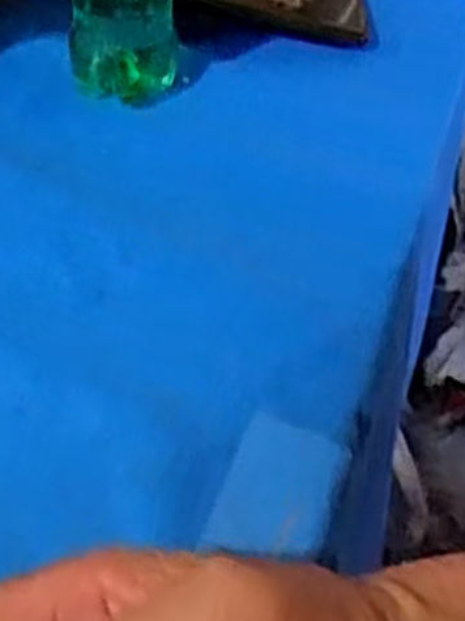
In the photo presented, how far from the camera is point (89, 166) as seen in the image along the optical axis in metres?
0.499

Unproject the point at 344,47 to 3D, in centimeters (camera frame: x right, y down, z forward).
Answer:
(6.8, -15.9, 58.2)

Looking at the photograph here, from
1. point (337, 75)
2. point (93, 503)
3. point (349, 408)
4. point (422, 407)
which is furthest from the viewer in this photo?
point (422, 407)

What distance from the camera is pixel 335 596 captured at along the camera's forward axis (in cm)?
27.5

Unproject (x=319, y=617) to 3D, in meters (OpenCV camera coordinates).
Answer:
(0.022, 0.079, 0.267)

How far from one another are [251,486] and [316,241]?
0.151 metres

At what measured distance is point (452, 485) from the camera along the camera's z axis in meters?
1.025

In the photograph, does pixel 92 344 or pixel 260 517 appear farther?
pixel 92 344

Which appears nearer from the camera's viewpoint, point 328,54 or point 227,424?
point 227,424

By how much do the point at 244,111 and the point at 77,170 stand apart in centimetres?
11.0

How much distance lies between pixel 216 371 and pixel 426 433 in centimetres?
65.2

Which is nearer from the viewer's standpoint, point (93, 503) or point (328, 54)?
point (93, 503)

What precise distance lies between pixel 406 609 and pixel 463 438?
758mm

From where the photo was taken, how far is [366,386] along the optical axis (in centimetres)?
41.5

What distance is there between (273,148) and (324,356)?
0.152m

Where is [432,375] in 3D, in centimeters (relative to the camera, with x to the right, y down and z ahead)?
(20.3, 6.4, 102.4)

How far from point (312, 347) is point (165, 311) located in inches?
2.67

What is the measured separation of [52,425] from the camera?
1.281ft

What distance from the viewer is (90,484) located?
375 mm

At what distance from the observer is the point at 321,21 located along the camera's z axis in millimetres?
582

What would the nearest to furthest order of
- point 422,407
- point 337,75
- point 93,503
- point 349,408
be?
1. point 93,503
2. point 349,408
3. point 337,75
4. point 422,407

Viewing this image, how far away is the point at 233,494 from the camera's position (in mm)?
377

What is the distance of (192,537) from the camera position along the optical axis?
363 millimetres
